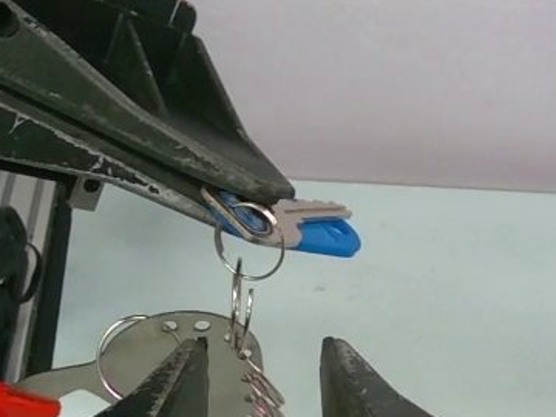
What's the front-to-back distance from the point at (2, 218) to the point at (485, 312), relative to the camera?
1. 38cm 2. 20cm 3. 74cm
2. 20cm
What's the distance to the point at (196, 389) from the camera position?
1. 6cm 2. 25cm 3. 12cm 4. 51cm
3. 12cm
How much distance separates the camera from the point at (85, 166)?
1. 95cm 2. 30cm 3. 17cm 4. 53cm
3. 17cm
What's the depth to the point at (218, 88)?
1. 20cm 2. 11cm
1. 20cm
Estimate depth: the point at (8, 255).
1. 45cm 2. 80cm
1. 45cm
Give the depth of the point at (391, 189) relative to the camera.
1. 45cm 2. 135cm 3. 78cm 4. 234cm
3. 78cm
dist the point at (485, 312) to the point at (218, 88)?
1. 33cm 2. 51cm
2. 51cm
